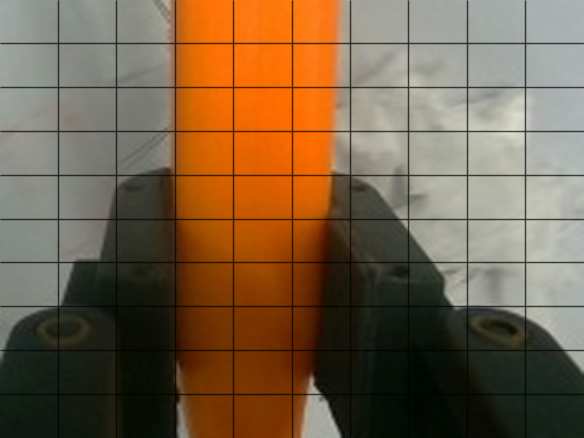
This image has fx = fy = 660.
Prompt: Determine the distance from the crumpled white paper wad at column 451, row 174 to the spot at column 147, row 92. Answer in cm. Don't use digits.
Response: ten centimetres

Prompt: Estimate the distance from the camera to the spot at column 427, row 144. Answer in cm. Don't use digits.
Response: twenty-one centimetres

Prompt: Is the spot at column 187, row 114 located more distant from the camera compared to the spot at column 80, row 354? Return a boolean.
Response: true

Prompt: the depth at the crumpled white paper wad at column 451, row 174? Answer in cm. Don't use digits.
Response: twenty-one centimetres

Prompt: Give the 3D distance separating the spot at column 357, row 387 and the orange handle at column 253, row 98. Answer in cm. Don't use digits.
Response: four centimetres

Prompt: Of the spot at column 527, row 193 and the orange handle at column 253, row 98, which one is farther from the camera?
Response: the spot at column 527, row 193

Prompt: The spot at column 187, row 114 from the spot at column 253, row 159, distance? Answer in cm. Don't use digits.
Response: one centimetre

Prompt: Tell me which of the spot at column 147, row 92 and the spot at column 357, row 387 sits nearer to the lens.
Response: the spot at column 357, row 387

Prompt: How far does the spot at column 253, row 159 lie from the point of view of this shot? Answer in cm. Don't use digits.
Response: nine centimetres

